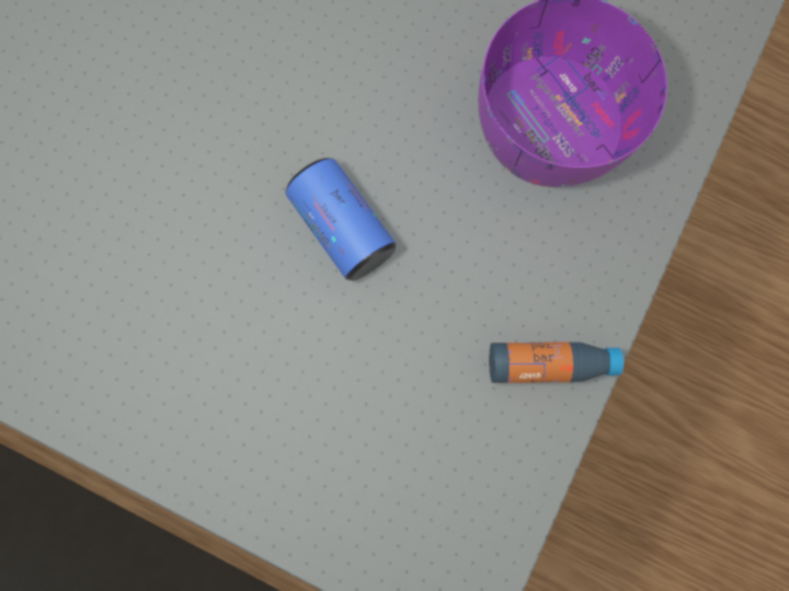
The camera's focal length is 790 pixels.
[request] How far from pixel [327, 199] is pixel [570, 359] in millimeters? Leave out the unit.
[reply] 301
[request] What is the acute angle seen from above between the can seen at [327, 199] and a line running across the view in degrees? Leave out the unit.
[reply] 55
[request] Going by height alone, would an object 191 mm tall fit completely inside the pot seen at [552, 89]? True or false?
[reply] False
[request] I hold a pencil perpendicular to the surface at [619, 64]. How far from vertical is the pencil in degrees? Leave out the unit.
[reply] 79
